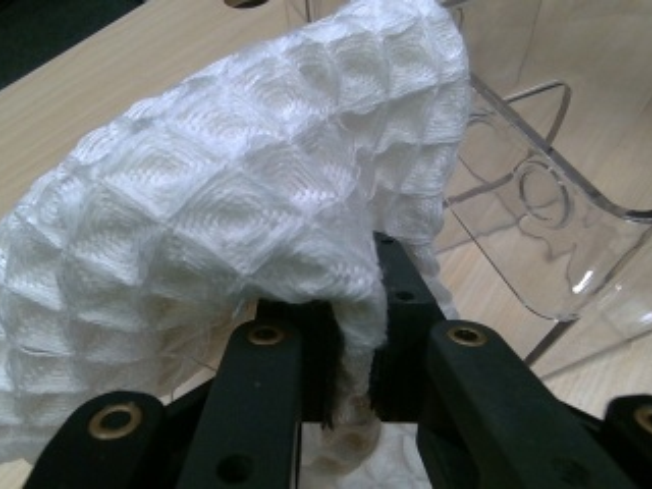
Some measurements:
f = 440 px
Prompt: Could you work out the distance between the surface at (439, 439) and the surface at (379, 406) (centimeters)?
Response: Around 1.4 centimeters.

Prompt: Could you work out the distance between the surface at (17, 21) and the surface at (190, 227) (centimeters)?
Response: Around 219.3 centimeters.

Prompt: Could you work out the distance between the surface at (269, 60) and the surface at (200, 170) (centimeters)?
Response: Around 2.8 centimeters.

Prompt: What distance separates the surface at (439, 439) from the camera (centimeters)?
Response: Around 7.4 centimeters.

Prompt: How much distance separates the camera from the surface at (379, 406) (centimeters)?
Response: Around 8.5 centimeters.

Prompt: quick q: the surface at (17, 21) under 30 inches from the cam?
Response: No.

